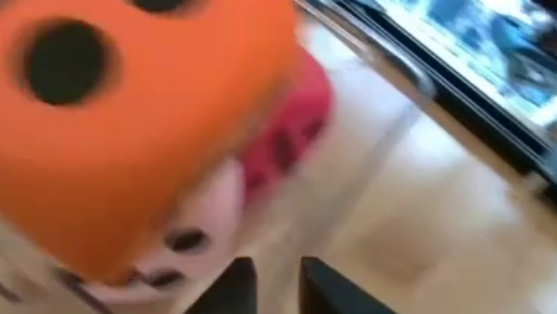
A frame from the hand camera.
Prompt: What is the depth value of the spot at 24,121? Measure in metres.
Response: 0.082 m.

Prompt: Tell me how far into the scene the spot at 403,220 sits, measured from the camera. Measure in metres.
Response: 0.403 m.

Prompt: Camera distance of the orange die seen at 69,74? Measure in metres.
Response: 0.086 m.

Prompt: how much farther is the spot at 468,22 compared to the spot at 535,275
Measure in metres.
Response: 1.955 m.

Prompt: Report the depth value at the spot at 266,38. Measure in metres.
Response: 0.101 m.

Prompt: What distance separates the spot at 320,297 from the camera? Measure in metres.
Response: 0.086 m.

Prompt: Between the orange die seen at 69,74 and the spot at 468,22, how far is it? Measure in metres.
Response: 2.558 m.

